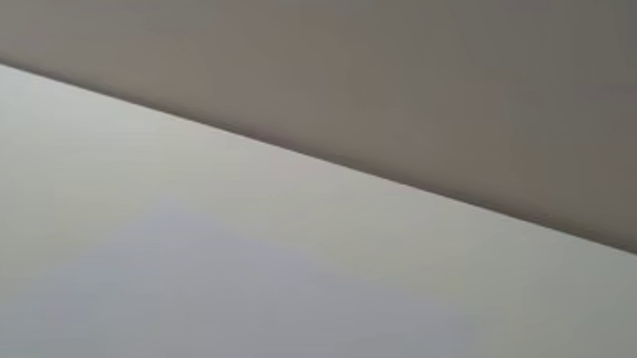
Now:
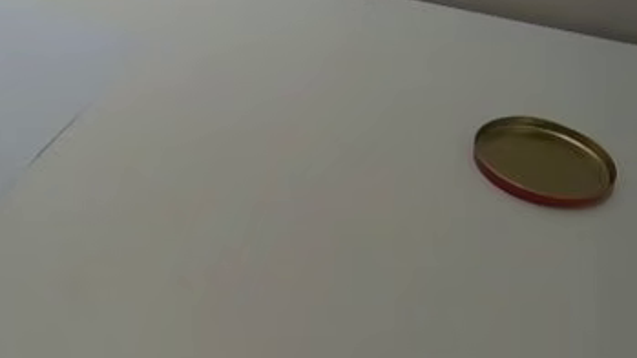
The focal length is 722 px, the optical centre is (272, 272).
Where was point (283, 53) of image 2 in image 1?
[603, 346]
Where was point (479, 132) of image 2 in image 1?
out of view
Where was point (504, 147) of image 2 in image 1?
out of view
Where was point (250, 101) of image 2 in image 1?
out of view
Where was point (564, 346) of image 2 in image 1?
out of view
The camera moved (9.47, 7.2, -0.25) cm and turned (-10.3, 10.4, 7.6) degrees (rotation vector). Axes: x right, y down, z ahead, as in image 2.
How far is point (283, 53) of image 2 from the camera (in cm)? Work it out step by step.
In image 1: (603, 346)
Lens distortion: small
Without the rotation = (603, 346) rotated by (10.3, -10.4, -7.6) degrees = (454, 182)
Shift in x = 454 - 283 = 171 px
Pixels from centre = 454 - 272 = 182 px
Depth = (focal length × move right - pixels from centre × move ahead) / shift = (722 × 9.47 - 182 × (-0.25)) / 171 = (6837.34 - (-45.5)) / 171 = 6882.84 / 171 = 40.3 cm
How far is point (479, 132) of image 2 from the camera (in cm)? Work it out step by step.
In image 1: out of view, so can't triangulate
Depth ≈ 34.9 cm
